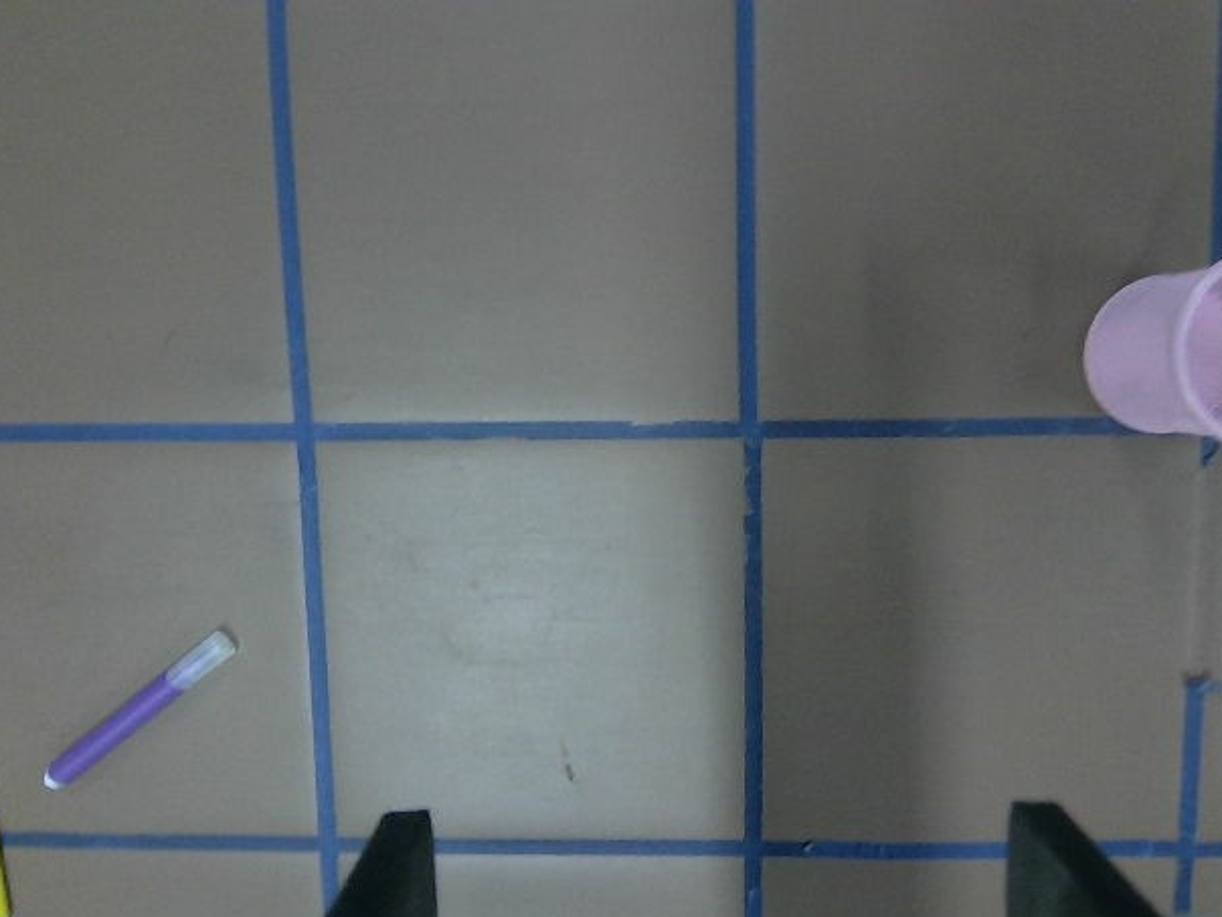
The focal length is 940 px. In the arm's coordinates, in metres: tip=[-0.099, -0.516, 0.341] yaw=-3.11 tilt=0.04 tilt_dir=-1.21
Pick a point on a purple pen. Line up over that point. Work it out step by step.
Purple pen: pixel (217, 648)
Going straight down, the gripper lands at: (679, 545)
Offset right in the image ≈ -0.256 m
Offset up in the image ≈ -0.052 m
Image right, in the arm's axes = (cos(yaw), sin(yaw)) = (cos(-3.11), sin(-3.11)) = (-1.000, -0.032)
Image up, in the arm's axes = (-sin(yaw), cos(yaw)) = (0.032, -1.000)
Move = offset right × image right + offset up × image up = -0.256 × (-1.000, -0.032) + (-0.052) × (0.032, -1.000) = (0.254, 0.060) m
Target = tip + move = (-0.099, -0.516) + (0.254, 0.060) = (0.155, -0.456) m
Distance to move = √(0.254² + 0.060²) = 0.261 m
Lined up before the move (within 0.02 m)? 0.261 ≥ 0.02, so no
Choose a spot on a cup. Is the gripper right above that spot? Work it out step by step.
Cup: pixel (1152, 373)
Going straight down, the gripper lands at: (679, 545)
Offset right in the image ≈ 0.212 m
Offset up in the image ≈ 0.084 m
Image right, in the arm's axes = (cos(yaw), sin(yaw)) = (cos(-3.11), sin(-3.11)) = (-1.000, -0.032)
Image up, in the arm's axes = (-sin(yaw), cos(yaw)) = (0.032, -1.000)
Move = offset right × image right + offset up × image up = 0.212 × (-1.000, -0.032) + 0.084 × (0.032, -1.000) = (-0.209, -0.091) m
Target = tip + move = (-0.099, -0.516) + (-0.209, -0.091) = (-0.308, -0.607) m
Distance to move = √((-0.209)² + (-0.091)²) = 0.228 m
Lined up (within 0.02 m)? 0.228 ≥ 0.02, so no
